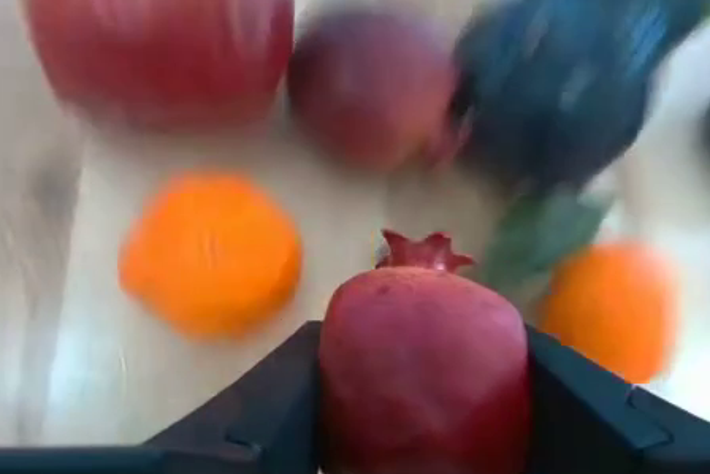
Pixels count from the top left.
Input: If this shot were displayed mirrored, like a selfie preview, is the red round fruit at 373,76 on the right or left of the pomegranate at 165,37?
Output: left
Input: If this photo were printed across a two-page spread, which page would the small orange fruit at 209,259 be on, right or left?
Output: left
Input: The pomegranate would fall on which page of a book spread, right or left, if the image is printed as-is?
Output: left
Input: If the arm must approach the red round fruit at 373,76 from the side without crossing over the small orange fruit at 209,259 in the image, should it come from the right or left?
Output: right
